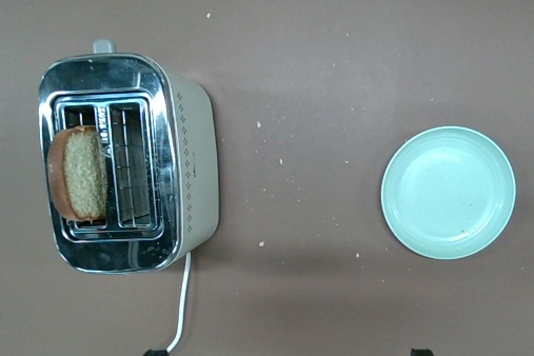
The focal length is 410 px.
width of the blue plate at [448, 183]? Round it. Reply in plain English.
Side to side, the width of the blue plate at [448, 183] is about 8 inches.
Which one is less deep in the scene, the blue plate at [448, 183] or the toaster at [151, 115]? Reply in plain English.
Depth-wise, of the blue plate at [448, 183] and the toaster at [151, 115], the nearer is the toaster.
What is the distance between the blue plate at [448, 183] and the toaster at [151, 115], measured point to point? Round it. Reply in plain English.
The distance of the blue plate at [448, 183] from the toaster at [151, 115] is about 17 inches.
